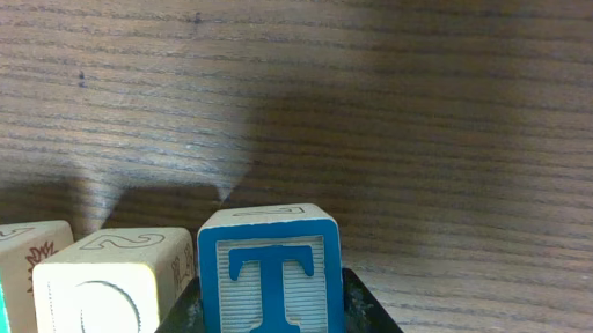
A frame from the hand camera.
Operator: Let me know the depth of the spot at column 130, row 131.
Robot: Around 0.108 metres.
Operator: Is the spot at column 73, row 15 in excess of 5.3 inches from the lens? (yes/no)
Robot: no
